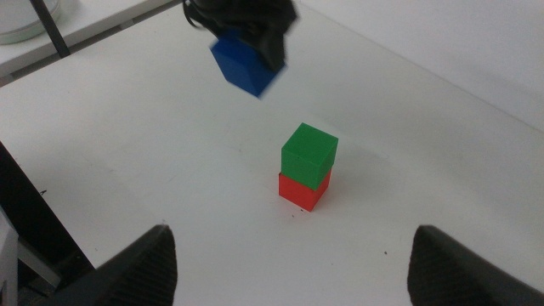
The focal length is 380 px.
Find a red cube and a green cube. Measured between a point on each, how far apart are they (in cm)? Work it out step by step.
Red cube: pixel (301, 189), depth ≈ 47.8 cm
Green cube: pixel (309, 152), depth ≈ 43.8 cm
Gap across the image ≈ 4.6 cm
Depth gap = 47.8 - 43.8 = 4.0 cm
Straight-line distance = √(gap across the image² + depth gap²) = √(4.6² + 4.0²) = 6.1 cm
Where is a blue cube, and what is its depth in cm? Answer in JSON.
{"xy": [246, 62], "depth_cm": 35.8}
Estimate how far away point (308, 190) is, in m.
0.471
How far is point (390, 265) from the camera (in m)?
0.463
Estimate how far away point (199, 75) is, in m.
0.672
